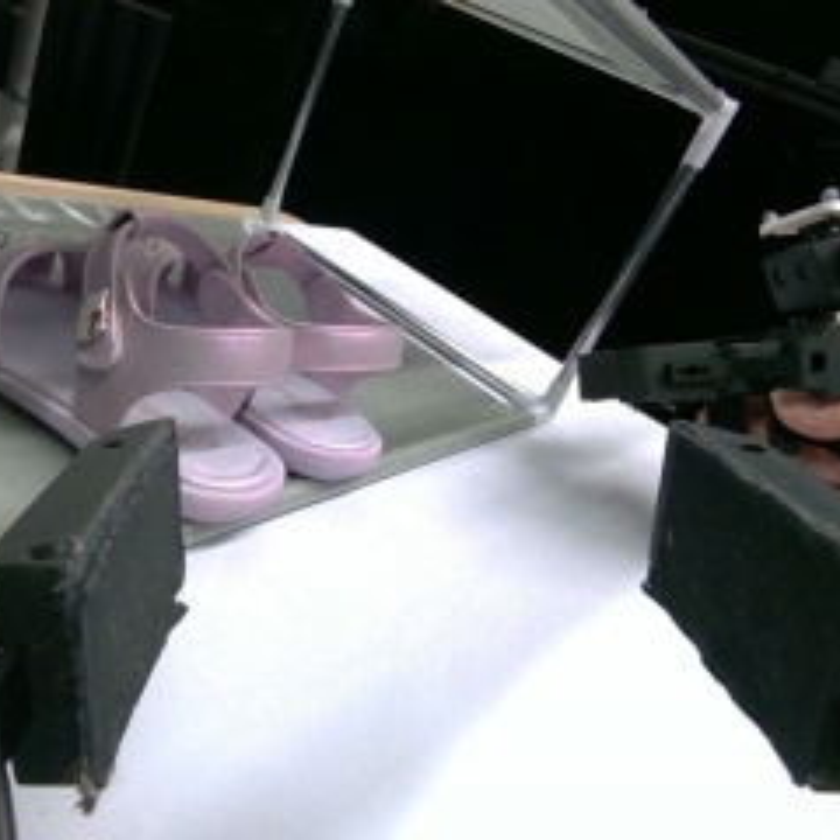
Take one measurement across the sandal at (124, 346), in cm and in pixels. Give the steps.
Real size: about 8.4 cm
Opposite edges: (63, 437), (198, 237)
Apparent size = sqrt((198 - 63)^2 + (437 - 237)^2) = 241 px
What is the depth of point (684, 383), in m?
0.324
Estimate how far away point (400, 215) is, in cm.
152.3
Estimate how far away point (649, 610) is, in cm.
32.2
